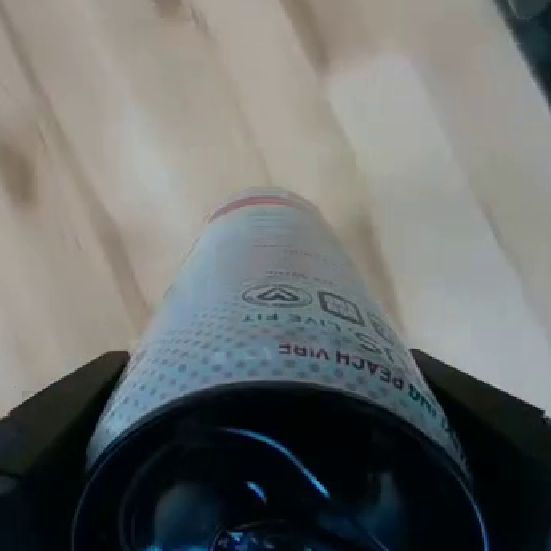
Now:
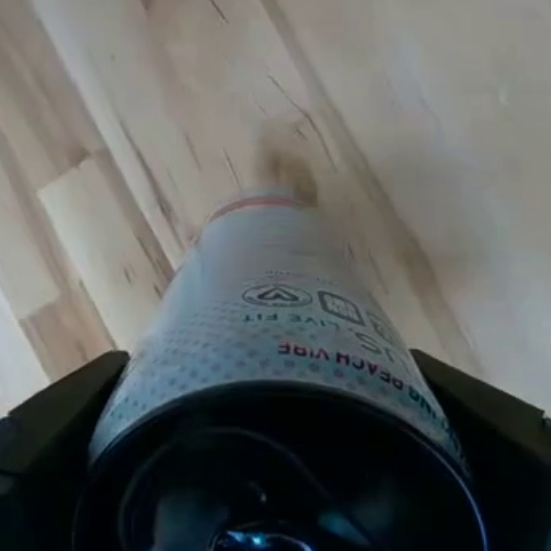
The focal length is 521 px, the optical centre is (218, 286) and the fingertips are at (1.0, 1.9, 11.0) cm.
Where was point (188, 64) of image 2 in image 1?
out of view
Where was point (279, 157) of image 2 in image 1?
[8, 151]
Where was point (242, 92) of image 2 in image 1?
out of view
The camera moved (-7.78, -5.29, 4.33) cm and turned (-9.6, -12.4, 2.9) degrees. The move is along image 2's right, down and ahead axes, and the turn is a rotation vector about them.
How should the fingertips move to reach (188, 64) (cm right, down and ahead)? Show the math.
In image 1: out of view, so can't triangulate
Depth by eye ~ 21.8 cm
Right of the camera = (x - centre x) * depth / focal length = (188 - 218) * 21.8 / 521 = -1.3 cm
Down from the camera = (y - centre y) * depth / focal length = (64 - 286) * 21.8 / 521 = -9.3 cm
Offset = (right, down, depth) - fingertips = (-1.3, -9.3, 21.8) - (1.0, 1.9, 11.0) = (-2.3, -11.2, 10.8) cm
Would the fingertips close on that exact spot? no
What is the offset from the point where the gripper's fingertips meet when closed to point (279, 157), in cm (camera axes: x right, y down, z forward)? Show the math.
In image 1: (8, 151)
Lens distortion: small
Corrected for the turn = (8, 151) rotated by (9.6, 12.4, -2.9) degrees = (114, 73)
Disparity in x = 114 - 279 = -165 px
Pixels from centre = 114 - 218 = -104 px
Depth = (focal length * move right - pixels from centre * move ahead) / disparity = (521 * (-7.78) - (-104) * 4.33) / (-165) = (-4053.38 - (-450.32)) / (-165) = -3603.06 / (-165) = 21.8 cm
Right of the camera = (x - centre x) * depth / focal length = (279 - 218) * 21.8 / 521 = 2.6 cm
Down from the camera = (y - centre y) * depth / focal length = (157 - 286) * 21.8 / 521 = -5.4 cm
Offset = (right, down, depth) - fingertips = (2.6, -5.4, 21.8) - (1.0, 1.9, 11.0) = (1.6, -7.3, 10.8) cm
Would the fingertips close on that exact spot? no
